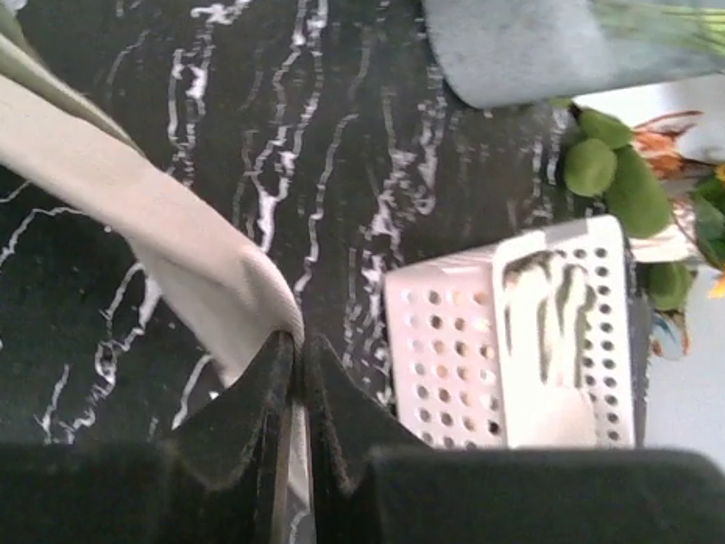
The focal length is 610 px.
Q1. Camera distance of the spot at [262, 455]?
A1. 79 mm

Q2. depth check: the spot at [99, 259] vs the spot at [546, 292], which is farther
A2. the spot at [546, 292]

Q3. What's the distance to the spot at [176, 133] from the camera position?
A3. 272 mm

